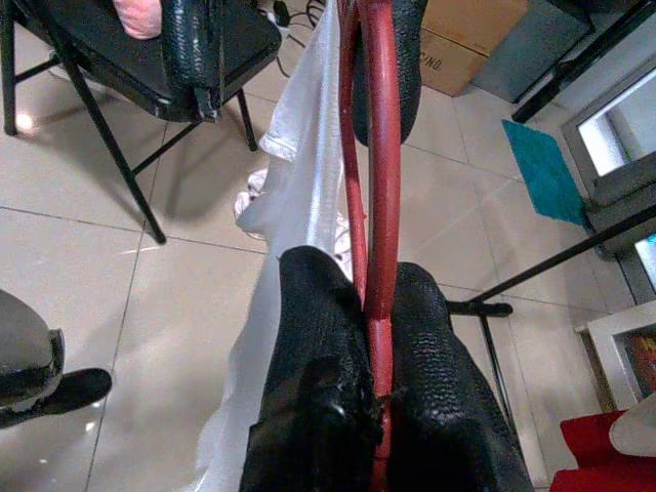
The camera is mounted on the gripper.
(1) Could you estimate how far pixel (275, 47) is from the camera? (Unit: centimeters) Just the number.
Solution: 85.7
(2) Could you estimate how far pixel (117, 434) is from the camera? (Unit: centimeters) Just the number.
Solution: 74.6
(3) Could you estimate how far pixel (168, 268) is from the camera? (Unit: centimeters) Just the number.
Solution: 92.2
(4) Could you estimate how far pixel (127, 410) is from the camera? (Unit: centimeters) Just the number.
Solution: 76.9
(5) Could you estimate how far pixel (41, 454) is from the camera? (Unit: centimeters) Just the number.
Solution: 69.7
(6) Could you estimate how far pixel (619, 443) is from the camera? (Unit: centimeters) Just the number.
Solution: 76.8
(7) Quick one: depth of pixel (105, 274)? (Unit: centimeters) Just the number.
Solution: 87.2
